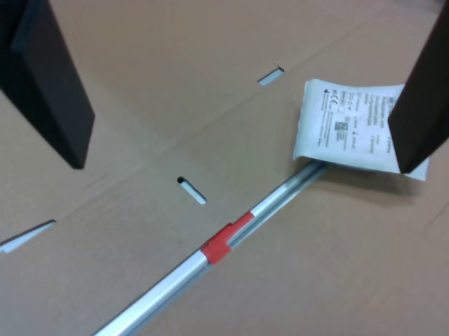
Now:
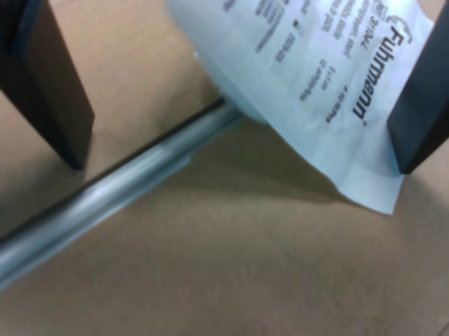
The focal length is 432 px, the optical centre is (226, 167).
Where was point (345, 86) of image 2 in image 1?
[388, 138]
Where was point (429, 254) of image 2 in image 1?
[424, 199]
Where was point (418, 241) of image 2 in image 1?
[419, 195]
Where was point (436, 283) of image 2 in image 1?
[426, 208]
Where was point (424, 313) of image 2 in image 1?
[423, 217]
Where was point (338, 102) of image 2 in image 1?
[386, 144]
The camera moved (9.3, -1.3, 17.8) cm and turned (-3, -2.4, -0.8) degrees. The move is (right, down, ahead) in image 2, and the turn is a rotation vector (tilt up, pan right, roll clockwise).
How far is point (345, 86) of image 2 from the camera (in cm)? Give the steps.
Match in image 1: (388, 138)
Lens distortion: small
Without the rotation = (388, 138) rotated by (3, 2.4, 0.8) degrees = (410, 117)
Parallax in x = 410 - 345 = 65 px
Pixels from centre = 410 - 226 = 184 px
Depth = (focal length · move right - pixels from centre · move ahead) / parallax = (432 · 9.3 - 184 · 17.8) / 65 = (4017.6 - 3275.2) / 65 = 742.4 / 65 = 11.4 cm
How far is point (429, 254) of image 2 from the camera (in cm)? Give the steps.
Match in image 1: (424, 199)
Lens distortion: small
Without the rotation = (424, 199) rotated by (3, 2.4, 0.8) degrees = (445, 180)
Parallax in y = 180 - 254 = -74 px
Pixels from centre = 180 - 167 = 13 px
Depth = (focal length · move down - pixels from centre · move ahead) / parallax = (432 · (-1.3) - 13 · 17.8) / (-74) = (-561.6 - 231.4) / (-74) = -793 / (-74) = 10.7 cm
